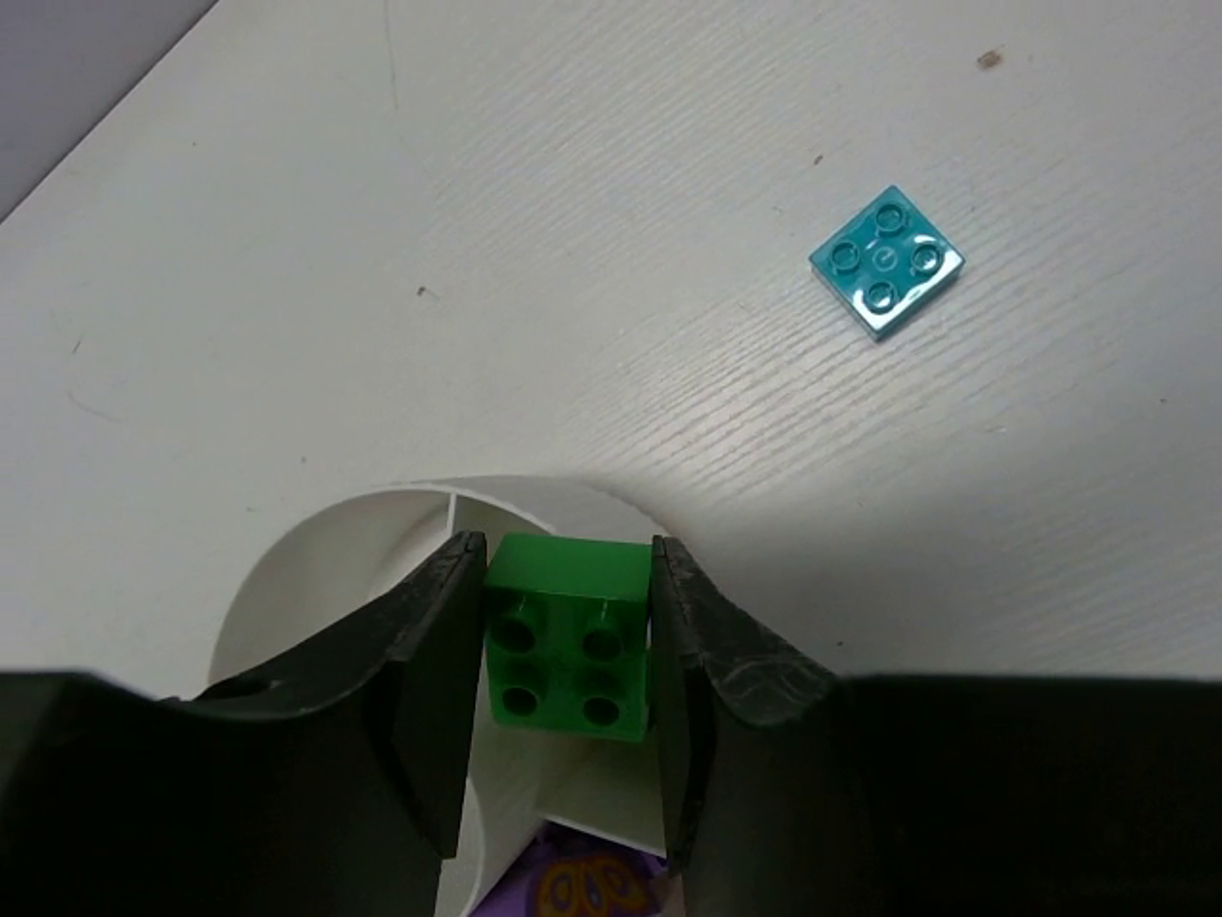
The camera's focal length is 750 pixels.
Input: What's the actual width across the small cyan lego @ (888, 262)?
[a] 32 mm [b] 20 mm
Output: a
Input: Find the distance between the small cyan lego @ (888, 262) and the camera.
[a] 53 mm [b] 108 mm [c] 219 mm [d] 26 mm
Output: c
Input: Please compute the straight-line distance between the bright green lego @ (566, 600) and the small cyan lego @ (888, 262).
[a] 32 mm [b] 90 mm [c] 54 mm [d] 150 mm
Output: d
